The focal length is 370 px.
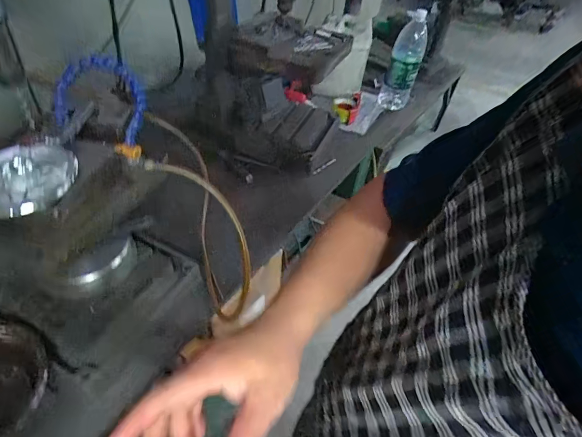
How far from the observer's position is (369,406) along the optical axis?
0.949 feet

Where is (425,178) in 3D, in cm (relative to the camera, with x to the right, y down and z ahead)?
(12.9, -3.9, 37.5)

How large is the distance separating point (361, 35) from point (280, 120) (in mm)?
402

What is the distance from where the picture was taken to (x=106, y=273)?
2.135 ft

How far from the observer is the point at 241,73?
43.14 inches

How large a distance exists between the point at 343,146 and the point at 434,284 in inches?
36.29

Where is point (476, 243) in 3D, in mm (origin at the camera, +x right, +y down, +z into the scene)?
(117, 16, 248)

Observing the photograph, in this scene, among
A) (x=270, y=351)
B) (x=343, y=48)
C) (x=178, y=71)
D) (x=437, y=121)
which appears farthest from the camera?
(x=437, y=121)

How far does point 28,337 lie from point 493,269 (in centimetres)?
71.1

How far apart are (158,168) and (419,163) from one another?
367 mm

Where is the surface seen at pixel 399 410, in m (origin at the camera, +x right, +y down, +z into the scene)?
(0.073, 0.130, 0.261)

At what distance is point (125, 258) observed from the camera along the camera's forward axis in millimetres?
696

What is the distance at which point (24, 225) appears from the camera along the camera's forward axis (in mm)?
435

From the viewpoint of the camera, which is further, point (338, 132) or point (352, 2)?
point (352, 2)

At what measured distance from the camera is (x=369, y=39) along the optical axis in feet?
4.093

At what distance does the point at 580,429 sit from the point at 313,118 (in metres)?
1.071

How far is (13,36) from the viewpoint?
94.9cm

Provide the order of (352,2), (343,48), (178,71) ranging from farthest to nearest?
1. (178,71)
2. (352,2)
3. (343,48)

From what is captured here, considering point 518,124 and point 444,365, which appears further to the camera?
point 518,124

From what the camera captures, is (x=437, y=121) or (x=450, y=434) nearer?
(x=450, y=434)

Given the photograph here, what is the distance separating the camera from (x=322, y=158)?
3.627ft

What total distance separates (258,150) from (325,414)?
0.824 meters

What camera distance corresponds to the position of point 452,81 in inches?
87.86
